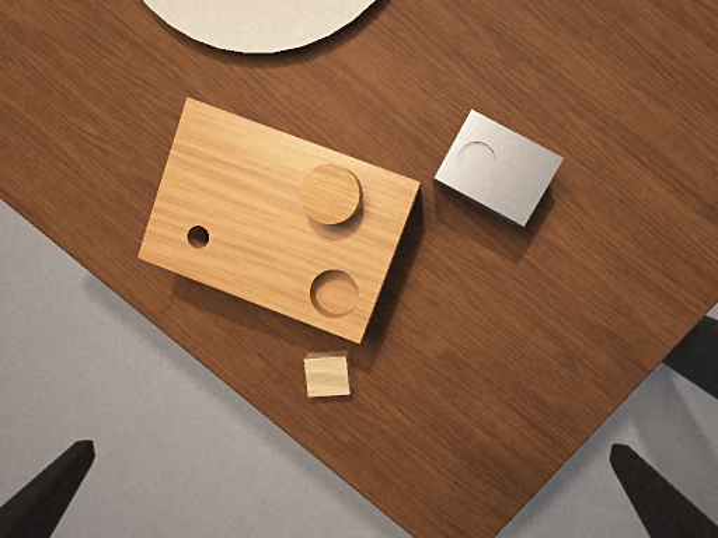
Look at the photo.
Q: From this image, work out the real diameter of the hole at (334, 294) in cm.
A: 3.6
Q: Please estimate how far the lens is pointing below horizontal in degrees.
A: 81
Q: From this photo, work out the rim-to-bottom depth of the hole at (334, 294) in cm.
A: 1.9
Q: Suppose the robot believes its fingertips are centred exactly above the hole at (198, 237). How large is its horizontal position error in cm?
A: 15.2
